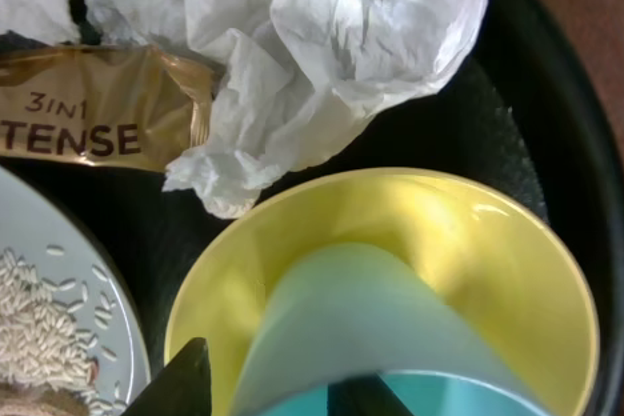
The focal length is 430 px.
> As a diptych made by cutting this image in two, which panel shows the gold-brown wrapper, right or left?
left
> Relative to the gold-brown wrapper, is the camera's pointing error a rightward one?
yes
